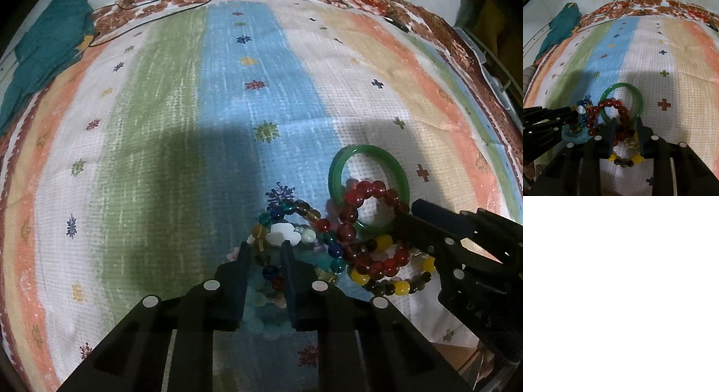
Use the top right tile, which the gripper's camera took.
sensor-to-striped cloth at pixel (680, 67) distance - 0.142 meters
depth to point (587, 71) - 0.213 meters
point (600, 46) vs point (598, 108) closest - Point (598, 108)
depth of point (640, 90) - 0.147 meters
